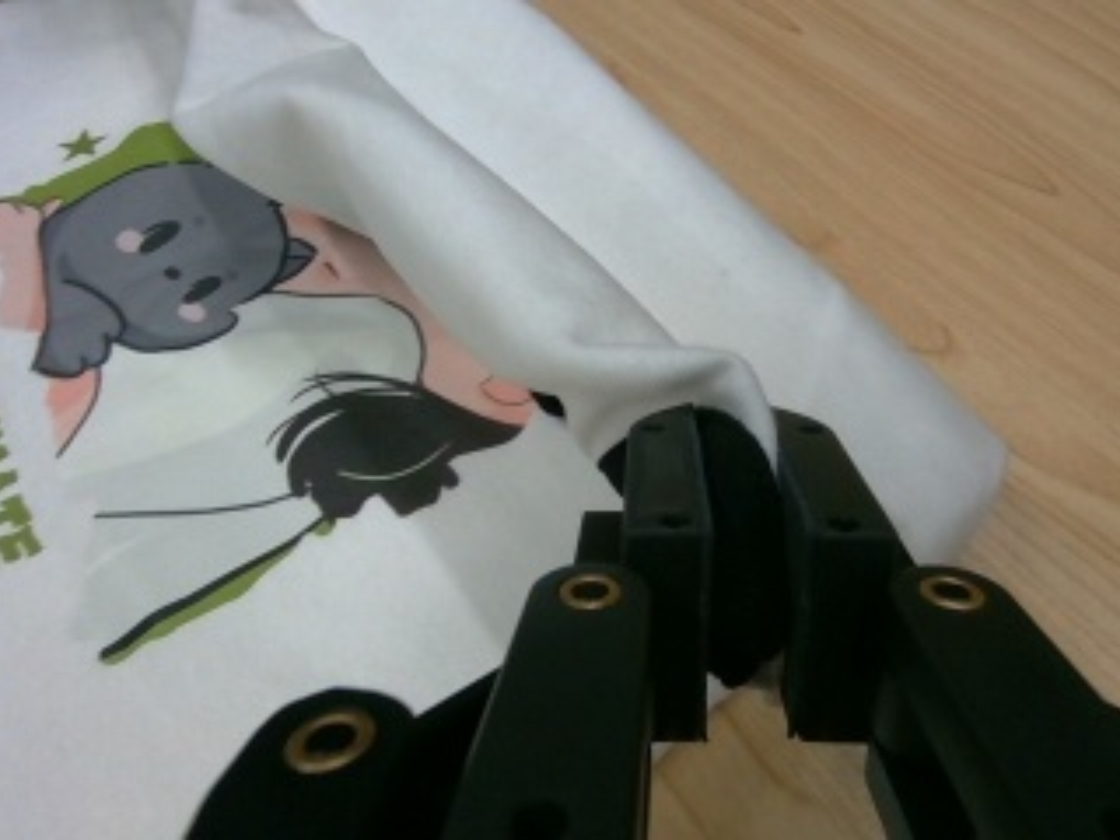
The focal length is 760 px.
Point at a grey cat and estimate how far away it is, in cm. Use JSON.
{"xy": [166, 246], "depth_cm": 20.0}
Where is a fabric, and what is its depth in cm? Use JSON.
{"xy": [250, 551], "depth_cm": 15.6}
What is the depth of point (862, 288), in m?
0.190
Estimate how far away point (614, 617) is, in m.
0.067
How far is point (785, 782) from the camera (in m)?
0.133
